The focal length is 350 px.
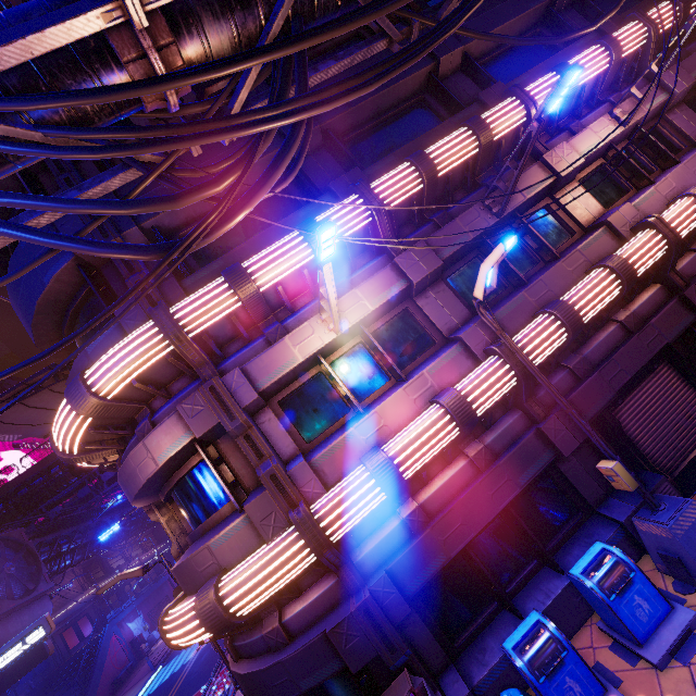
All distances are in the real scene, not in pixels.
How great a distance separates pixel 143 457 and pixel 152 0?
7.09m

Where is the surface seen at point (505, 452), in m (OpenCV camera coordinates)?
(3.25, 2.17, 7.21)

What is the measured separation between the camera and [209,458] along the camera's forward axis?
6719 millimetres

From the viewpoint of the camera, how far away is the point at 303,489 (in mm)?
6480

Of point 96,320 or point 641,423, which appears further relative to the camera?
point 641,423

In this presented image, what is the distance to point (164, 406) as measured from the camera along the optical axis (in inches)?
288

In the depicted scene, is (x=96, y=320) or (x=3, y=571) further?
(x=3, y=571)

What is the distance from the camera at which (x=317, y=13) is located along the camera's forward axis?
18.4 feet

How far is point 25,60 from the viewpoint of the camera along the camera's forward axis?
151 inches

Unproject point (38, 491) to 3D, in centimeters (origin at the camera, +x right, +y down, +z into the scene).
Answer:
(-2710, 1253, 3048)

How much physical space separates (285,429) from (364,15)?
693 cm

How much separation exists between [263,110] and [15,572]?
28.1 meters

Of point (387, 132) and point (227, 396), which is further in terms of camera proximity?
point (387, 132)

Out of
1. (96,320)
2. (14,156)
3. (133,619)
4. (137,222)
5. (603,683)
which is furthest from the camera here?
(133,619)

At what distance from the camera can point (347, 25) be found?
15.2 feet

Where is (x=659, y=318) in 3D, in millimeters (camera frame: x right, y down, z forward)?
(7239, -695, 8086)

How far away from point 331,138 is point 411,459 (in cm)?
828

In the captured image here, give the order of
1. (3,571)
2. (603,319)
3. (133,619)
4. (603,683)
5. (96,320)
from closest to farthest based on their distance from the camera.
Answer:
(96,320)
(603,683)
(603,319)
(3,571)
(133,619)

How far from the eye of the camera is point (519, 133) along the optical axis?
921 cm

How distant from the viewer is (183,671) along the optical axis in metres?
21.6

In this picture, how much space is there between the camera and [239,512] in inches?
255

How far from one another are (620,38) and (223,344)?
13.5m

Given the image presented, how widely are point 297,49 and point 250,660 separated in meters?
10.5
